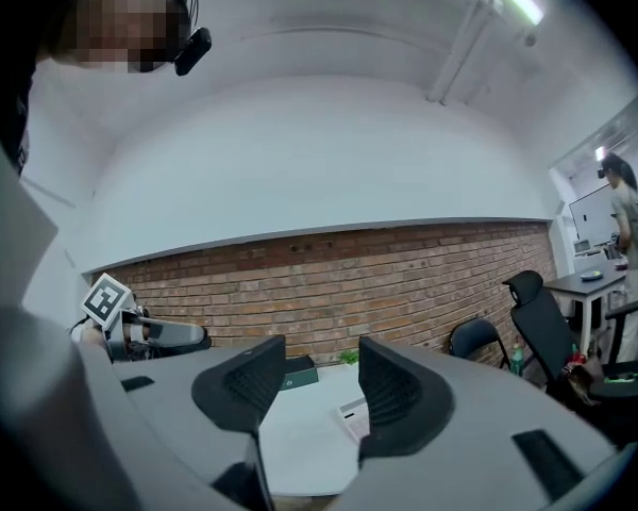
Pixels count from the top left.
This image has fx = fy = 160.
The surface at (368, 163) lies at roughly 33in from the camera.
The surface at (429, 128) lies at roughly 37in from the camera.
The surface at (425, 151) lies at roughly 35in from the camera.
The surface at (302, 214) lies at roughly 30in from the camera.
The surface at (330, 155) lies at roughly 33in from the camera.
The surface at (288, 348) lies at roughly 30in from the camera.
